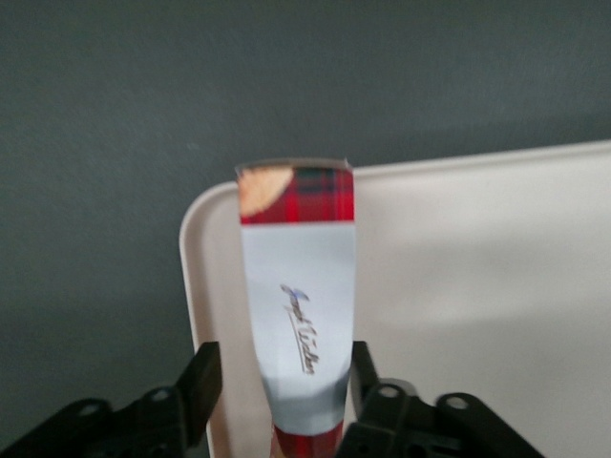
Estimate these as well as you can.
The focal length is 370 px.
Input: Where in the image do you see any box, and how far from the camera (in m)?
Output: (x=297, y=278), 0.12 meters
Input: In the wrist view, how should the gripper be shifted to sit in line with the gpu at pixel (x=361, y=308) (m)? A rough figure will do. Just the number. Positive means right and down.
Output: not found
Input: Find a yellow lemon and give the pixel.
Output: no yellow lemon in view
